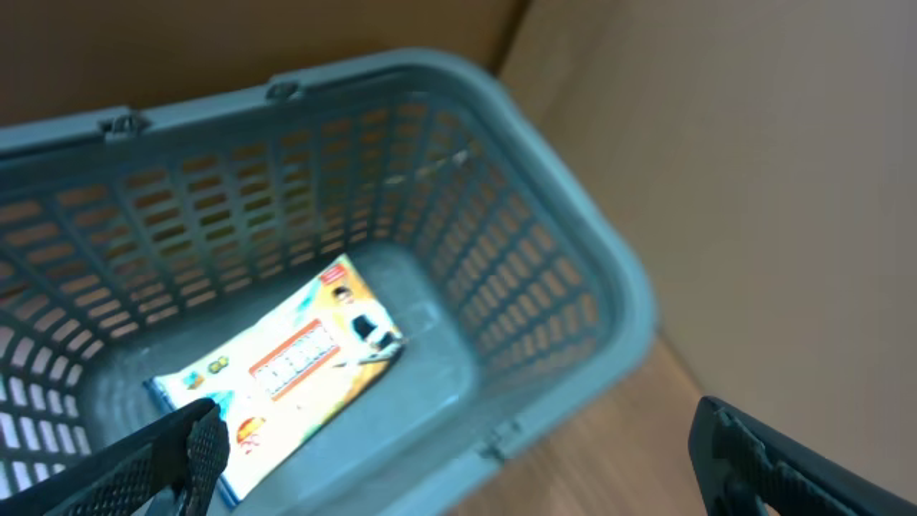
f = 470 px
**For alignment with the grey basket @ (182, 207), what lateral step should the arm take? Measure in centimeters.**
20.9 cm to the left

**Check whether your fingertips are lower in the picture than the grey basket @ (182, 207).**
yes

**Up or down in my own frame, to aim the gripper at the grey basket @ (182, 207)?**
down

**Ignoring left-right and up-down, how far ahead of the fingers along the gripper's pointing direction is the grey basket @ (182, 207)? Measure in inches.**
10.2 in

